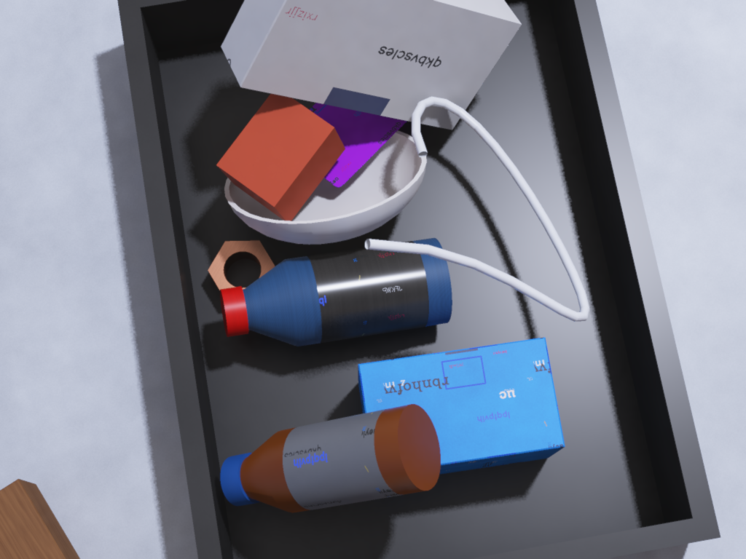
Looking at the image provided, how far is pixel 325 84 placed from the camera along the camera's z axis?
0.79 m

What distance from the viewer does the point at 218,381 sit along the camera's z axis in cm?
85.2

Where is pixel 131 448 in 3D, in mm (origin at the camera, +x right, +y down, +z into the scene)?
(-155, 109, 845)

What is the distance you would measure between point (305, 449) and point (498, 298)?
0.19 m

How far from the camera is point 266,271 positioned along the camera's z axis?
848 mm

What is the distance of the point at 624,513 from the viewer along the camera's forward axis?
0.84m

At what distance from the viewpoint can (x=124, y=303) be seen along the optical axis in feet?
2.84

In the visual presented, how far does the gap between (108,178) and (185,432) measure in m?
0.21

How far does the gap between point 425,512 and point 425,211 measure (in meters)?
0.20

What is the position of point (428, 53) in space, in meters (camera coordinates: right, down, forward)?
(0.034, -0.138, 0.804)

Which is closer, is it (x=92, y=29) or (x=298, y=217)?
(x=298, y=217)

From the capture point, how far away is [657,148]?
894 mm

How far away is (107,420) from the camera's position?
849 millimetres

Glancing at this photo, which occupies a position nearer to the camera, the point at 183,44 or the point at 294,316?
the point at 294,316

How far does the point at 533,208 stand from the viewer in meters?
0.81

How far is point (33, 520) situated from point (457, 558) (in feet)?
0.86

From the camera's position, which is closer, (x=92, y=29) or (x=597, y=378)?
(x=597, y=378)
